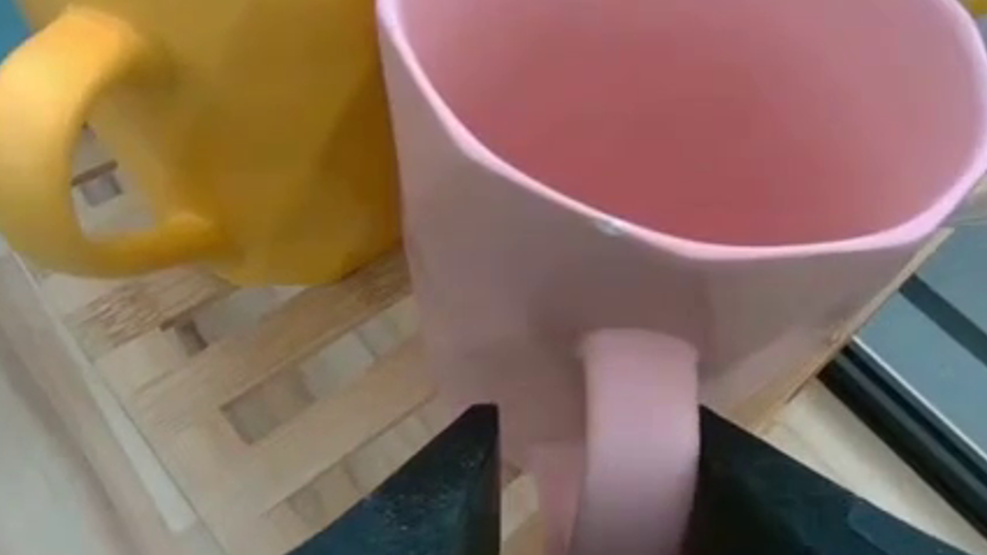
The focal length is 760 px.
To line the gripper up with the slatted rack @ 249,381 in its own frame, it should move 0.07 m to the left and 0.02 m down.
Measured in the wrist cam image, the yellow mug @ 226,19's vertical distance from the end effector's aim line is 0.06 m up.
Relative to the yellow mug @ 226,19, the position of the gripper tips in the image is lower.
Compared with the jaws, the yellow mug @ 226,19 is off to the left.
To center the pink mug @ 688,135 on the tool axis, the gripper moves 0.02 m to the right and 0.03 m up.
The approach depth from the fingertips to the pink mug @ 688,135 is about 0.05 m.
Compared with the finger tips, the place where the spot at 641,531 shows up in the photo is lower.
